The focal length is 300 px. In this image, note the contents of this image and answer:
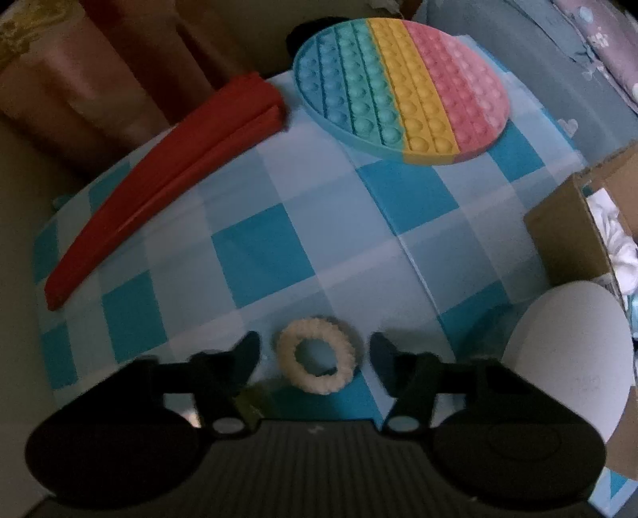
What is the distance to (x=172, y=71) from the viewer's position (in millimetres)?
297

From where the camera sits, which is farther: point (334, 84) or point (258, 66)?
point (258, 66)

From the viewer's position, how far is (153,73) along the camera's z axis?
269 millimetres

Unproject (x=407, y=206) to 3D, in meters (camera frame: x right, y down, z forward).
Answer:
(0.060, -0.040, 0.186)

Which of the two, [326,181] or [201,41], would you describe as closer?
[326,181]

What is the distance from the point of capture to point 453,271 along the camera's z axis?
173 mm

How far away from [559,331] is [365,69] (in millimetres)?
234

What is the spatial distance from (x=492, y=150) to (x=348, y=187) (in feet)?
0.41

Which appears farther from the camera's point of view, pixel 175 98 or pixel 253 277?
pixel 175 98

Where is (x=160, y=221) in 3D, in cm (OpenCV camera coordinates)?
(-11.7, -3.5, 20.1)

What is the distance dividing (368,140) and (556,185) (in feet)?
0.55

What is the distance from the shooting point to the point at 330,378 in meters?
0.16

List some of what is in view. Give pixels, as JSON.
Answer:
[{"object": "cream ring", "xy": [316, 365]}]

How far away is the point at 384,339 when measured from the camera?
0.13 meters

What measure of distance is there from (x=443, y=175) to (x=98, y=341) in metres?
0.29

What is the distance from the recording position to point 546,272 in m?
0.17

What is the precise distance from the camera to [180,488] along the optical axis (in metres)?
0.04

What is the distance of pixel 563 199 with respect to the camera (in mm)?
123
